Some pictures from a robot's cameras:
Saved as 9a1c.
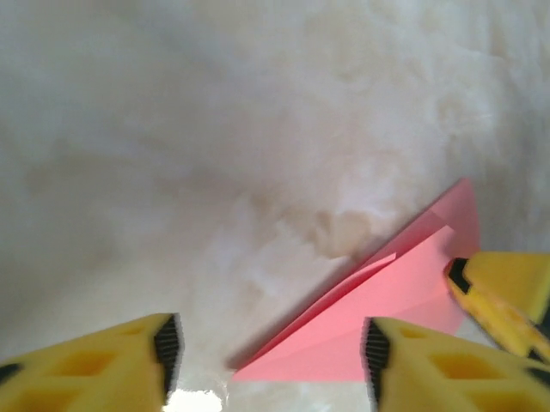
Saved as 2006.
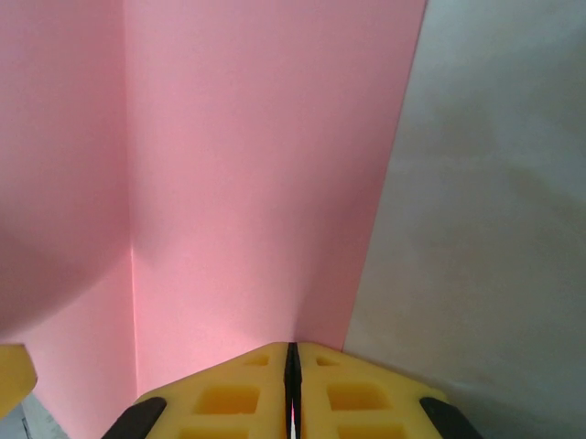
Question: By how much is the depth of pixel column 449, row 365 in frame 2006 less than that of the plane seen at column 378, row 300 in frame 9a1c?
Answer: 0.121 meters.

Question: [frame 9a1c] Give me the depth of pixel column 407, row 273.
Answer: 0.201 meters.

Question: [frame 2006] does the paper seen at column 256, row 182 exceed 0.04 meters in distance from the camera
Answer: Yes.

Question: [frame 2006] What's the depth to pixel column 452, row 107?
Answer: 0.056 meters.

